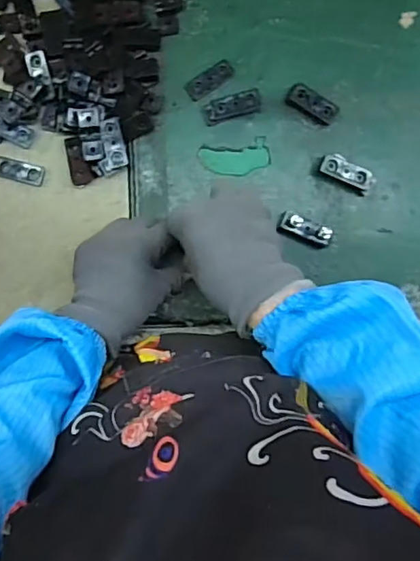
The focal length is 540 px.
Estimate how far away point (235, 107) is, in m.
0.54
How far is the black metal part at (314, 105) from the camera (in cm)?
54.3
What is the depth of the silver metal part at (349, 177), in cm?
53.8
